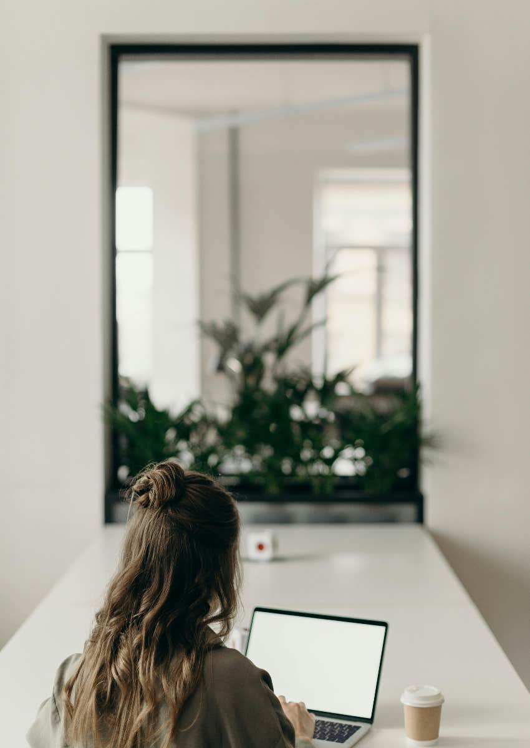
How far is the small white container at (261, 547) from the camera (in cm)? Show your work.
Opposite edges: (261, 530), (261, 561)
Actual span ≈ 9.3 cm
Apparent span = 561 − 530 = 31 px
Focal length ≈ 890 px
Distance from the camera = focal length × actual span ÷ apparent span = 890 × 9.3 ÷ 31 = 267.0 cm
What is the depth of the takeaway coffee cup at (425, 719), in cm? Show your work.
Opposite edges: (422, 685), (422, 745)
Actual span ≈ 9.9 cm
Apparent span = 745 − 685 = 60 px
Distance from the camera = focal length × actual span ÷ apparent span = 890 × 9.9 ÷ 60 = 146.8 cm
